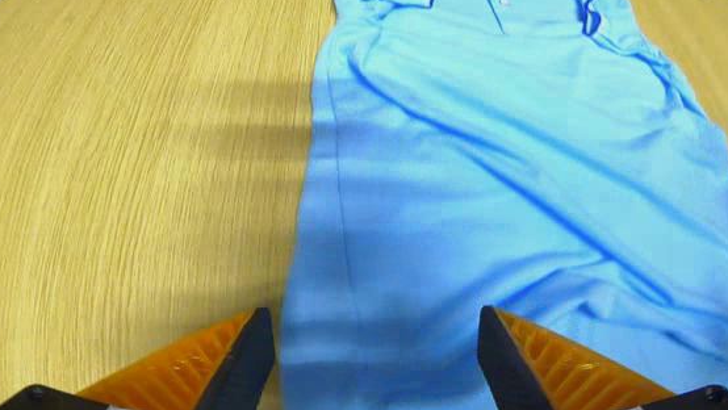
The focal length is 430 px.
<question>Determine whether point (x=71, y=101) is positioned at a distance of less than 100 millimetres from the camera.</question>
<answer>no</answer>
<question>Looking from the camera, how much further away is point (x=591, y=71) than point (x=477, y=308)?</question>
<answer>85 millimetres</answer>
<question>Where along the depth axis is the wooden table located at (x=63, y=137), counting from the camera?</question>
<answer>258 millimetres</answer>
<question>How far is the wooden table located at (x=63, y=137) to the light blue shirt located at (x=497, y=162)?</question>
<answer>317 millimetres</answer>
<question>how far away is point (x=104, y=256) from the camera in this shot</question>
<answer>229 millimetres</answer>
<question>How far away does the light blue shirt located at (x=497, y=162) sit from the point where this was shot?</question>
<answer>260 millimetres</answer>
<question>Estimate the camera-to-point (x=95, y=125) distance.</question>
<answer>264 millimetres</answer>
